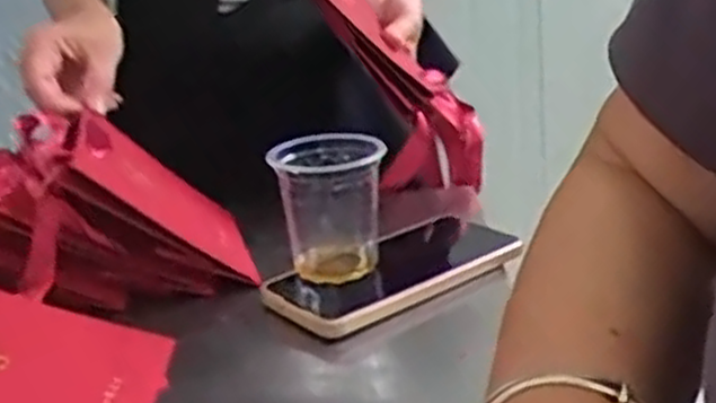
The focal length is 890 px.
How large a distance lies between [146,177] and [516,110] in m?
1.417

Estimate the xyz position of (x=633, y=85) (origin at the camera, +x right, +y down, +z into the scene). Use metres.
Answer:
(0.092, -0.039, 0.295)

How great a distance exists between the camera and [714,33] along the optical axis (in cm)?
25.3

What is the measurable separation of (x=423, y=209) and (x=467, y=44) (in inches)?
43.38

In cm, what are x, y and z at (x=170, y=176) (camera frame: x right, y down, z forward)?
(-13.1, -1.8, 63.7)

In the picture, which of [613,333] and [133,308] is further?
[133,308]

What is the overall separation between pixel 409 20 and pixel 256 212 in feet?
0.804

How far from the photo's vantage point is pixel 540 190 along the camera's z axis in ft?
6.620

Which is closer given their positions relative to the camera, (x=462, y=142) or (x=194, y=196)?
(x=194, y=196)

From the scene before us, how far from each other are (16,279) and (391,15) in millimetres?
392

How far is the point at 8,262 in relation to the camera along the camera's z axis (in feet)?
1.836

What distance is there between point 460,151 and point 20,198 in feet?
1.125

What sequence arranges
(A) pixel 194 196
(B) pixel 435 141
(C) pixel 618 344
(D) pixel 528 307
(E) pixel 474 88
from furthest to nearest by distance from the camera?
(E) pixel 474 88
(B) pixel 435 141
(A) pixel 194 196
(D) pixel 528 307
(C) pixel 618 344

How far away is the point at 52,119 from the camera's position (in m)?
0.634

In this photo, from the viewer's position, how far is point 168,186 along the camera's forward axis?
0.629 m

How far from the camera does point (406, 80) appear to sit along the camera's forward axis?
734mm

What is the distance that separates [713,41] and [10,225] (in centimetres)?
43.9

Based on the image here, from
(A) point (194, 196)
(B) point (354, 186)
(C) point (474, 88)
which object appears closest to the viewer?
(B) point (354, 186)

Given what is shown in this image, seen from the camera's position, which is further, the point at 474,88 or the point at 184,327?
the point at 474,88

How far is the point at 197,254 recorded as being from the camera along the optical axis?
1.871 feet

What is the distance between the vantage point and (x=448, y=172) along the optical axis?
2.404 ft

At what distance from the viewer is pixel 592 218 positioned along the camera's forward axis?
0.986 feet

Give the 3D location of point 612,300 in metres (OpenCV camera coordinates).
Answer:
(0.075, 0.029, 0.262)
